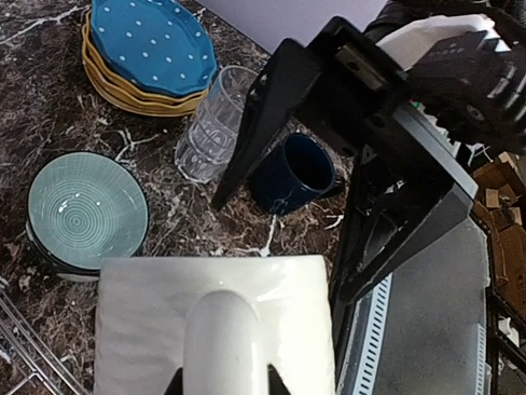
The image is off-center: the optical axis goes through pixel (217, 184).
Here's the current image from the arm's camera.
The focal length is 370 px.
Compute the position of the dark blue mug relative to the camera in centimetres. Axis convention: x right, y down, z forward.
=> (7.2, 0.2, 47.1)
